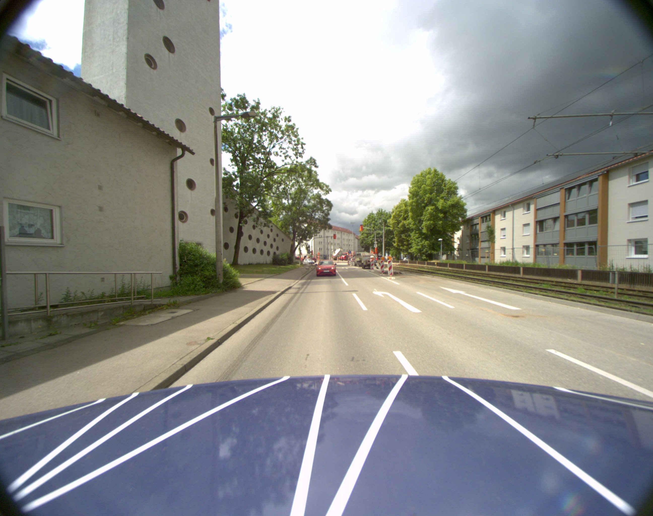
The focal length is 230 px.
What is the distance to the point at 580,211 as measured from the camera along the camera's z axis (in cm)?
2002

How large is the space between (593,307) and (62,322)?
566 inches

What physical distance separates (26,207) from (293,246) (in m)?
37.9

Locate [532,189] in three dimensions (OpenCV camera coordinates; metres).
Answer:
(29.50, -10.22, 32.97)

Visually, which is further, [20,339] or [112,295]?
[112,295]

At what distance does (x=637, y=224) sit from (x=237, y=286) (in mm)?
27018

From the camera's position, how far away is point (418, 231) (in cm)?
4466

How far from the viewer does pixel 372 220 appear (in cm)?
6356

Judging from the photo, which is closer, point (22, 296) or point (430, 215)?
point (22, 296)

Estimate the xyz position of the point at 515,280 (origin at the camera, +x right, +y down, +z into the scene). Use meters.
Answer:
(12.92, 1.33, 15.75)

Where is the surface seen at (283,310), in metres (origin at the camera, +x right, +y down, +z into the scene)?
(-1.44, 1.62, 7.50)

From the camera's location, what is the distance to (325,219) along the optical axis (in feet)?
155

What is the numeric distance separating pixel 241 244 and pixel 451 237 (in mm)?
37744

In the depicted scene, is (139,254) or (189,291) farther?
(189,291)

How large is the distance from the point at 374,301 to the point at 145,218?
29.3ft

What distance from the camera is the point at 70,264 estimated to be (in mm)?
6158

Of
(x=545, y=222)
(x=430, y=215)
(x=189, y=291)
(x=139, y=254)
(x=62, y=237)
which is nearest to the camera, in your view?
(x=62, y=237)

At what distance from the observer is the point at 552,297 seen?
924cm

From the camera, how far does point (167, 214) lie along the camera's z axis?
360 inches

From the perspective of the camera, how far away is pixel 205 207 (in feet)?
70.8

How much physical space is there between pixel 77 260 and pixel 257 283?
846cm

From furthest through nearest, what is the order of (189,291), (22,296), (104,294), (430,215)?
(430,215) > (189,291) > (104,294) > (22,296)

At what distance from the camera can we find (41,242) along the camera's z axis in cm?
570
